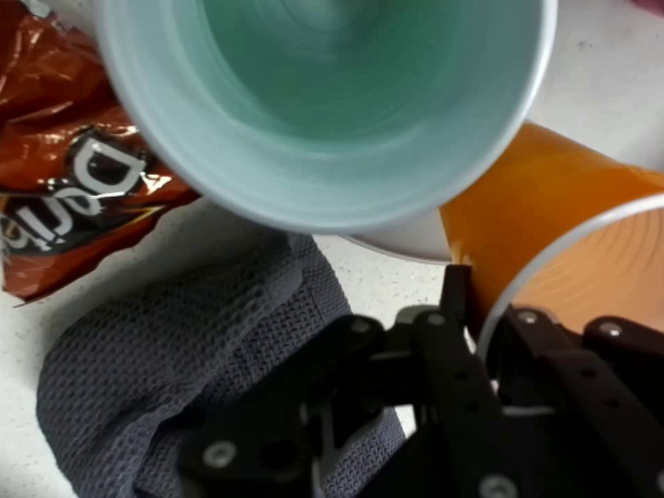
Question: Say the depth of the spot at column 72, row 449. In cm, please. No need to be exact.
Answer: 27 centimeters.

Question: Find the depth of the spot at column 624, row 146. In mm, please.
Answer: 245 millimeters.

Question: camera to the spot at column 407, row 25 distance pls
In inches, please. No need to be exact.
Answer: 7 inches.

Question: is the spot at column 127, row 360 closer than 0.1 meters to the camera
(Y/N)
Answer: N.

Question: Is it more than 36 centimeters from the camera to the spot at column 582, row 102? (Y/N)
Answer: N.

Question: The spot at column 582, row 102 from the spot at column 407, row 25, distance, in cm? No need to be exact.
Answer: 11 centimeters.

